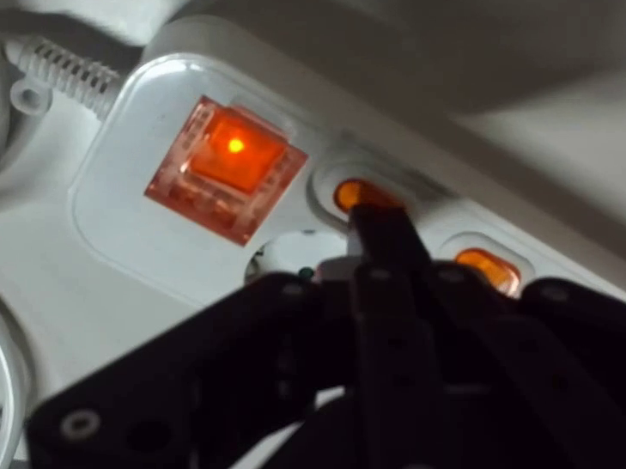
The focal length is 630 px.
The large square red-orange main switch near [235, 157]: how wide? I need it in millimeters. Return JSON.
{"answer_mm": 33}

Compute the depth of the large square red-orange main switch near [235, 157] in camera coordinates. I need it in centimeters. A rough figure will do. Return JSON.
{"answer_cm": 17}

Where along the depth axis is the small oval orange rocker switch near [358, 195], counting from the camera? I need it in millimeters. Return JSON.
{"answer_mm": 175}

